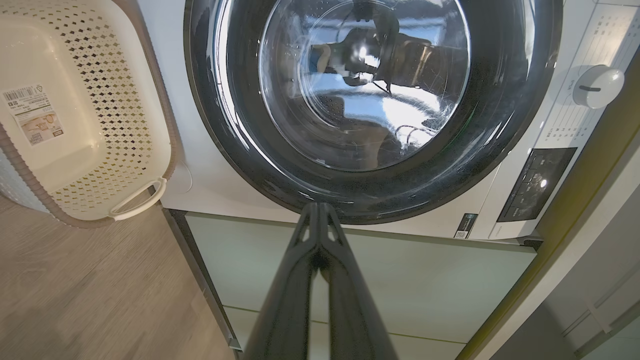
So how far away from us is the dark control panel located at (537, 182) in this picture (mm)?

396 millimetres

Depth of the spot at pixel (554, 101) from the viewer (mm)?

326 millimetres

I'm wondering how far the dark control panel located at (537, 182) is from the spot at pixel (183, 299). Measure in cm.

93.0 centimetres

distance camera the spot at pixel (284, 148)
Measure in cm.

42.8 centimetres

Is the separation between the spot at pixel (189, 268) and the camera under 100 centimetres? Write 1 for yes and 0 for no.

1

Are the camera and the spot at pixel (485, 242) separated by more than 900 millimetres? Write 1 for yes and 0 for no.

0

